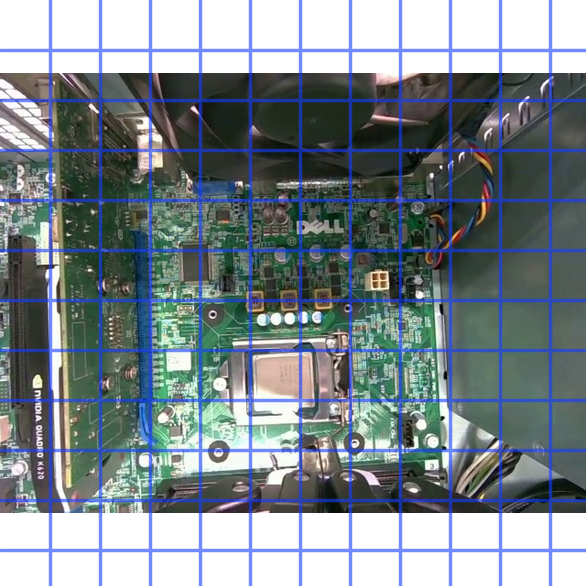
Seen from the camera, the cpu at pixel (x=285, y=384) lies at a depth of 0.195 m.
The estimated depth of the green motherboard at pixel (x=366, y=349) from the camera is 0.204 m.
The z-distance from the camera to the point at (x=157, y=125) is 0.104 m.
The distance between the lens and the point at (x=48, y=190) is 0.199 m.
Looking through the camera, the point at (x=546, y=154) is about 0.128 m away.
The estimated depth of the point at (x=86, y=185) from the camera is 0.144 m.
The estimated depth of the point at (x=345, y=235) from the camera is 0.205 m.
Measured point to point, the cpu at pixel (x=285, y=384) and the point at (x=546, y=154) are 0.152 m apart.
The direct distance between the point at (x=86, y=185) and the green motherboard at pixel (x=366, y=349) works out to 0.157 m.
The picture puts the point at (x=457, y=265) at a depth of 0.196 m.
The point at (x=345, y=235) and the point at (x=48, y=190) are 0.168 m apart.
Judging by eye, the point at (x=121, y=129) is 0.171 m from the camera.
